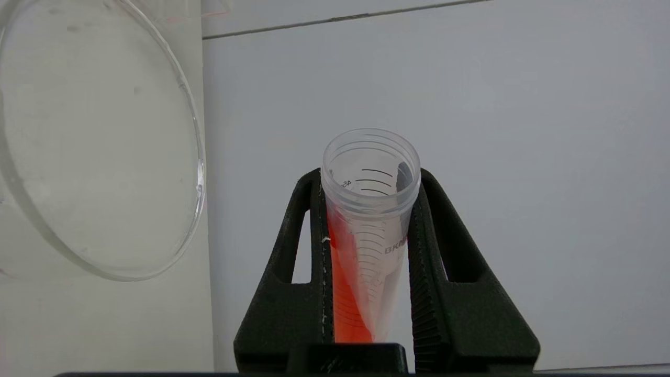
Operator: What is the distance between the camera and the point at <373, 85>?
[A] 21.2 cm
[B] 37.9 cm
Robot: [B]
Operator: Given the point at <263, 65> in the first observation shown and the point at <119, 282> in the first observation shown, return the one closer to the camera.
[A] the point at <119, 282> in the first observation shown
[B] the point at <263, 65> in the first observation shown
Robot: [A]
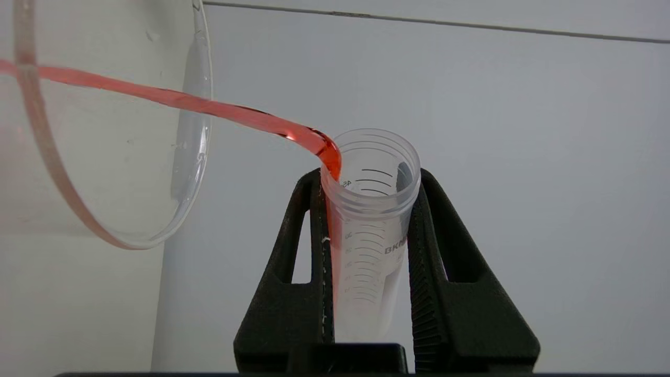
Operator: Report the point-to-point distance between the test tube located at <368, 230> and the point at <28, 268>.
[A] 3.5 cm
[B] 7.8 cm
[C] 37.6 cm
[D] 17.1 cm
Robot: [D]
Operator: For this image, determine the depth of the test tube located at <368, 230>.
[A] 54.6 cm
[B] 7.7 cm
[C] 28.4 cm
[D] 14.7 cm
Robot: [D]
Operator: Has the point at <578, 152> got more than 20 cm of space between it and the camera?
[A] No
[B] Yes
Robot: [B]
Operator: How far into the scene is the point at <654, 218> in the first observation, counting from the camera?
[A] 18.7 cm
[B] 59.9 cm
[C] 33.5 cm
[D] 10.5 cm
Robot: [C]
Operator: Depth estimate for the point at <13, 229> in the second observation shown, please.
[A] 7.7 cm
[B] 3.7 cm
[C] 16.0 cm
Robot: [C]
